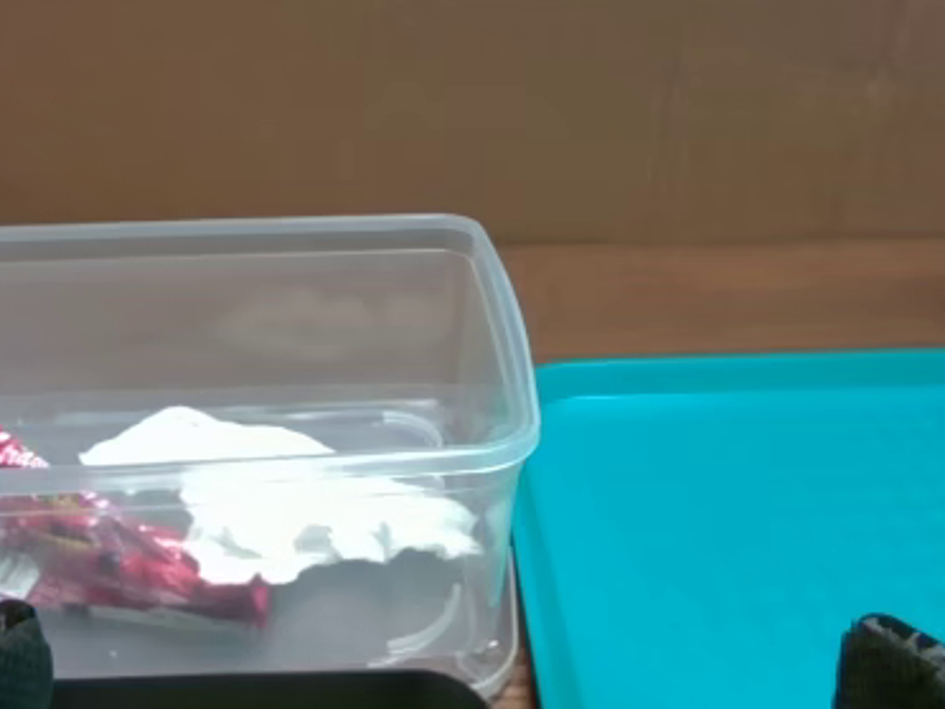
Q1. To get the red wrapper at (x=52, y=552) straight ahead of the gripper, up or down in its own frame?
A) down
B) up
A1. A)

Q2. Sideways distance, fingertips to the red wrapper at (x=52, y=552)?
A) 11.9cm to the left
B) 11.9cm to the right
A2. A)

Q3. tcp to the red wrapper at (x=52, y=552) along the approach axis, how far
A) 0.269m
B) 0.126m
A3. B)

